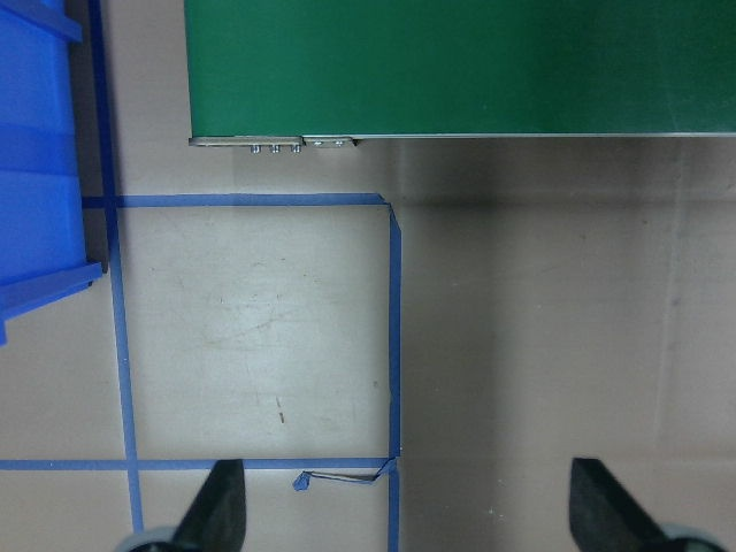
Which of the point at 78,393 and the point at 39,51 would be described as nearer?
the point at 39,51

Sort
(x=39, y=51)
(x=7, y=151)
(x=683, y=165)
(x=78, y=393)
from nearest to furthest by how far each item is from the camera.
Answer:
(x=7, y=151) → (x=39, y=51) → (x=683, y=165) → (x=78, y=393)

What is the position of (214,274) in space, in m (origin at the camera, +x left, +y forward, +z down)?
(0.135, 0.460, -0.003)

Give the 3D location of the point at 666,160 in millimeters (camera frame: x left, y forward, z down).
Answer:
(-248, 446, -99)

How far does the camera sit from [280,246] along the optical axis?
0.457 metres

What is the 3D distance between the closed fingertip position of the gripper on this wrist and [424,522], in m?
0.384

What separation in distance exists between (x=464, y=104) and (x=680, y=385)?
0.325m

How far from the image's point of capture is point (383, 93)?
0.369m

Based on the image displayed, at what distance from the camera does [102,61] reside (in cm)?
43.1

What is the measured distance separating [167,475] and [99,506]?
73mm

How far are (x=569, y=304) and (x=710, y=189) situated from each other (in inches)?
5.94

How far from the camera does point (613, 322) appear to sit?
1.541 feet

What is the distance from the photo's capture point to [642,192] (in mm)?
451

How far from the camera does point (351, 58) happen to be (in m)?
0.365

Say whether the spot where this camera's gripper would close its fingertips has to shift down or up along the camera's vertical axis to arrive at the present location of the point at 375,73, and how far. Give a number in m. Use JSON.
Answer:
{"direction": "up", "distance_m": 0.199}

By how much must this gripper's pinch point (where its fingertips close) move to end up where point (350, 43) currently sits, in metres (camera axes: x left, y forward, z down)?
(0.027, 0.203, -0.218)

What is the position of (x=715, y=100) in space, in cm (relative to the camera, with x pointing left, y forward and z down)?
(-24.2, 37.2, -12.5)

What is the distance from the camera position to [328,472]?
49.1cm

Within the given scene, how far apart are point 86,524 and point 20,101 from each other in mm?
379

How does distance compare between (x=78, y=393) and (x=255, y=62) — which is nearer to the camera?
(x=255, y=62)

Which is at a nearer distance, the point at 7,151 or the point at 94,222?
the point at 7,151

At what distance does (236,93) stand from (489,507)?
41.9 cm

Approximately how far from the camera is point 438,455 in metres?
0.490

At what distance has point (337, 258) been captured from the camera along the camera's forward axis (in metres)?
0.459

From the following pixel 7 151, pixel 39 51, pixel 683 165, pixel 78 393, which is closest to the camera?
pixel 7 151

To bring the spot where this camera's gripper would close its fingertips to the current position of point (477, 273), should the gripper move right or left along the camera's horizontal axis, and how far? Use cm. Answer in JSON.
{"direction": "right", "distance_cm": 8.0}

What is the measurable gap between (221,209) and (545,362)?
31.3 centimetres
